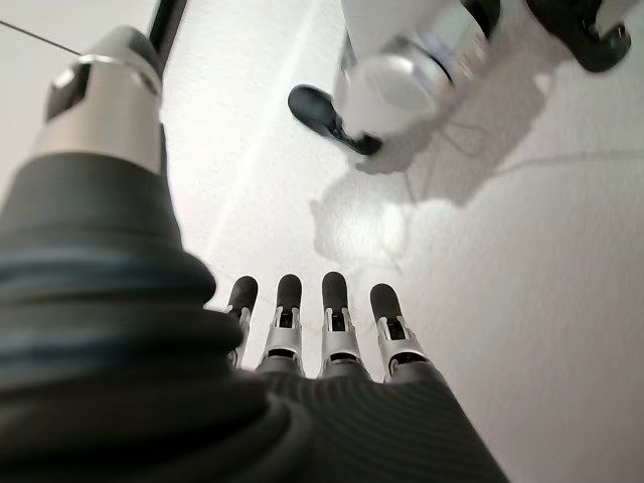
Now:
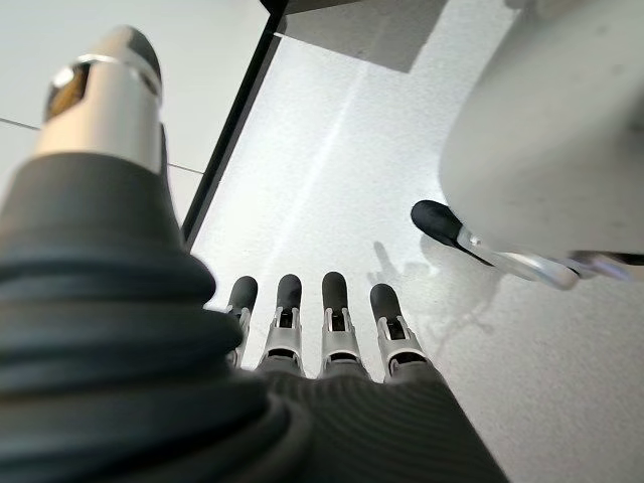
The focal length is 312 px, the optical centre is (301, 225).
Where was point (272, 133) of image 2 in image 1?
[233, 36]
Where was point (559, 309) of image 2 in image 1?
[552, 242]
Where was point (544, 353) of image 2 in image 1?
[534, 287]
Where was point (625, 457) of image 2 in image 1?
[602, 381]
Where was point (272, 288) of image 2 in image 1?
[241, 235]
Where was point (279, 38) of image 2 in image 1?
out of view
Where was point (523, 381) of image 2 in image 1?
[512, 316]
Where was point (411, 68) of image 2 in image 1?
out of view
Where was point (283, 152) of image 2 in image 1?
[249, 63]
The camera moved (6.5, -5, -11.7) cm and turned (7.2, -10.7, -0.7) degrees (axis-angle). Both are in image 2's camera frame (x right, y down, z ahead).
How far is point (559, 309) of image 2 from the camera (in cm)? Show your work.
Match in image 1: (552, 242)
Lens distortion: too large to triangulate
Depth by eye ~ 56.7 cm
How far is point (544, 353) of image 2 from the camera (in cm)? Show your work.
Match in image 1: (534, 287)
Lens distortion: too large to triangulate
Depth by eye ~ 56.9 cm
